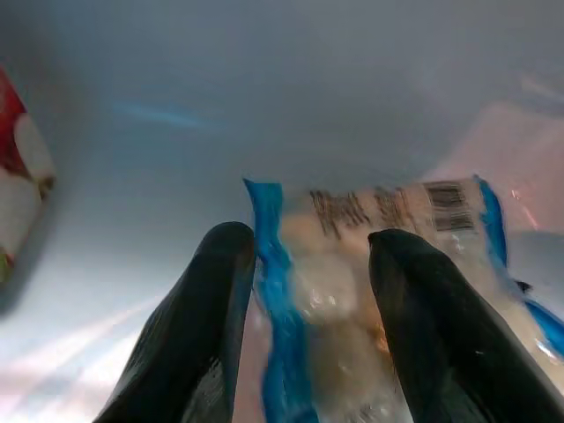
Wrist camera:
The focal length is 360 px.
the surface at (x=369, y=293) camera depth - 10 cm
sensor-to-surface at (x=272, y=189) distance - 12 cm
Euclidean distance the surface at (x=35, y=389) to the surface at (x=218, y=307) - 8 cm
